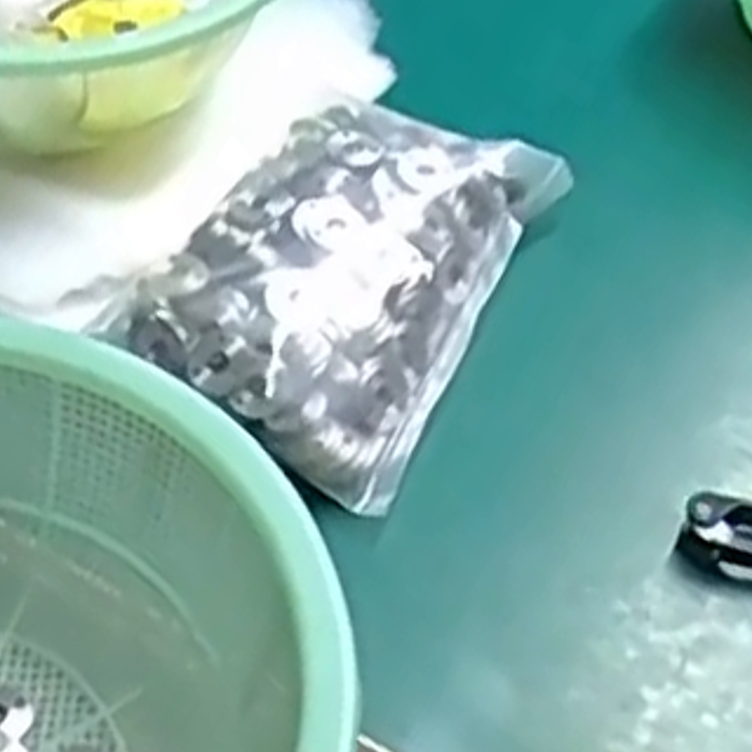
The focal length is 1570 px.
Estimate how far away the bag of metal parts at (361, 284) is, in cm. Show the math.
Opposite edges: (519, 140), (287, 470)
Real size ≈ 11.6 cm
Size in pixels = √((519 − 287)² + (470 − 140)²) = 403 px
Depth = focal length × real size ÷ size in pixels = 1570 × 11.6 ÷ 403 = 45.2 cm
